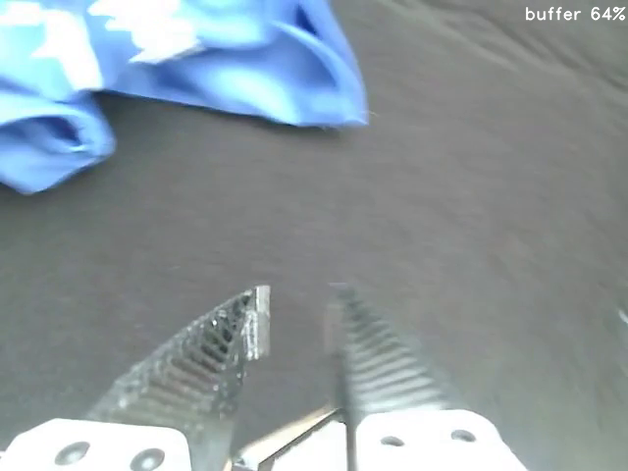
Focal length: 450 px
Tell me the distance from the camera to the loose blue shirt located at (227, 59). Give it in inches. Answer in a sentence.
The camera is 8.0 inches from the loose blue shirt located at (227, 59).

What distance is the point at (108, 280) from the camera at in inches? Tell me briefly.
Around 9.7 inches.

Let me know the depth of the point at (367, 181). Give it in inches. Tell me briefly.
Approximately 8.9 inches.

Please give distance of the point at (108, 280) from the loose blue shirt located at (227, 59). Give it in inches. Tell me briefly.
About 5.3 inches.

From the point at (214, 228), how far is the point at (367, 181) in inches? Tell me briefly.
Straight line: 3.3 inches.

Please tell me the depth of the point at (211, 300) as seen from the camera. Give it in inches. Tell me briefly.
It's roughly 9.7 inches from the lens.

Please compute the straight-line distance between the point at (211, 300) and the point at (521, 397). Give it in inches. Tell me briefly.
Looks like 7.3 inches.

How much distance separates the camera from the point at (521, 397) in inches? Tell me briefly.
I'd say 10.1 inches.

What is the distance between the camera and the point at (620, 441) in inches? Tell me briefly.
It's 10.4 inches away.

